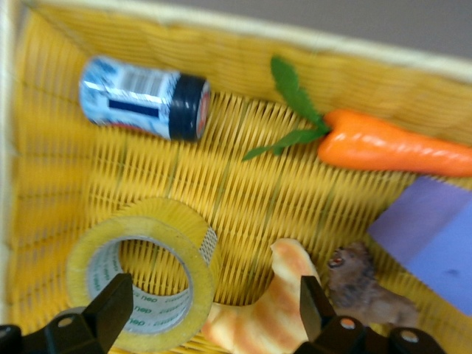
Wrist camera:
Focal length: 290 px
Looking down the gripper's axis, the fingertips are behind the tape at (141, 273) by 9.4 cm.
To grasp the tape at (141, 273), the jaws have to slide left.
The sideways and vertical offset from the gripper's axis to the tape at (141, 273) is 7.7 cm left and 3.9 cm down.
